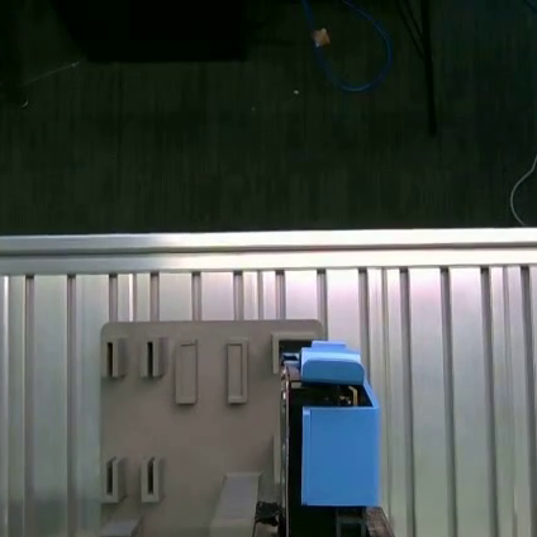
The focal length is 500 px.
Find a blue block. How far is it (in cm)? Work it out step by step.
Pixel: (340, 436)
Edge pixels: (341, 407), (341, 505)
Span in pixels = 505 − 407 = 98 px
True span ≈ 2.4 cm
Depth = focal length × true span / span in pixels = 500 × 2.4 / 98 = 12.2 cm
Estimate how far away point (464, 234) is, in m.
0.481
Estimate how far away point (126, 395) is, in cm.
46.1
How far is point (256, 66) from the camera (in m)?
1.302
